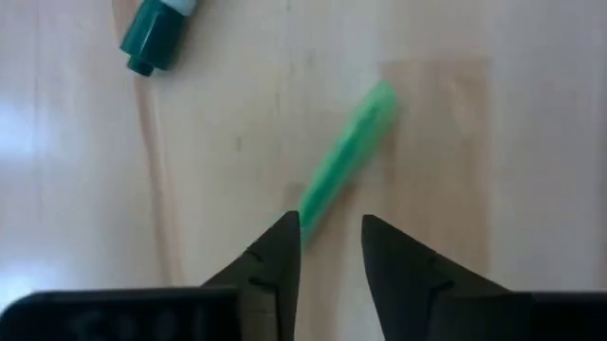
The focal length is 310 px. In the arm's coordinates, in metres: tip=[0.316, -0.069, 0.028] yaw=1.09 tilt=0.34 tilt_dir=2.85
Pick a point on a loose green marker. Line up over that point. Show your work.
Loose green marker: at (345, 158)
Spot straight below the gripper: (333, 217)
Gap right in the image ~ 0.005 m
Gap up in the image ~ 0.024 m
Image right, in the arm's axes = (cos(yaw), sin(yaw)) = (cos(1.09), sin(1.09)) = (0.462, 0.887)
Image up, in the arm's axes = (-sin(yaw), cos(yaw)) = (-0.887, 0.462)
Move = gap right * image right + gap up * image up = 0.005 * (0.462, 0.887) + 0.024 * (-0.887, 0.462) = (-0.019, 0.016) m
Target = tip + move = (0.316, -0.069) + (-0.019, 0.016) = (0.297, -0.053) m
Distance to move = sqrt((-0.019)**2 + 0.016**2) = 0.025 m
Lined up before the move (within 0.02 m)? 0.025 >= 0.02, so no
